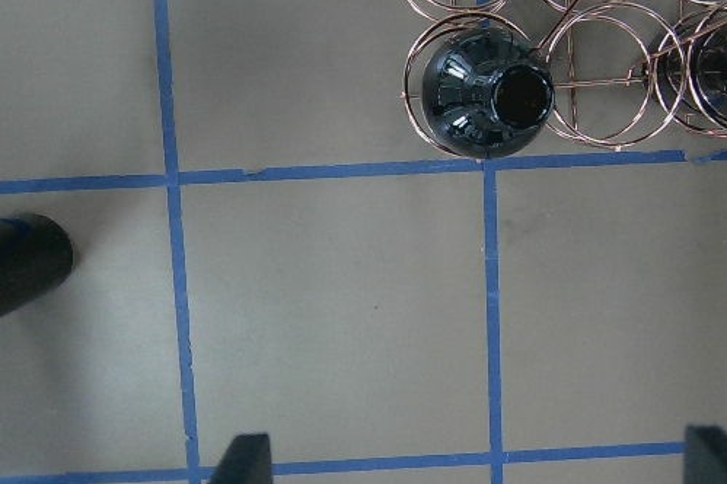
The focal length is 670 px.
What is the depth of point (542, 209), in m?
0.529
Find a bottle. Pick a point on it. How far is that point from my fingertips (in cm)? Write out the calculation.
Where the fingertips would meet: at (473, 444), depth ≈ 16.0 cm
Bottle: at (488, 92), depth ≈ 27.2 cm
Ahead = object depth - fingertip depth = 27.2 - 16.0 = 11.2 cm
Right of the fingertips ≈ 1.4 cm
Down from the fingertips ≈ -10.0 cm
Total distance = √(ahead² + right² + down²) = √(11.2² + 1.4² + (-10.0)²) = 15.1 cm
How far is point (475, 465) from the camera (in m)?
0.548
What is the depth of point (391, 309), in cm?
53.3
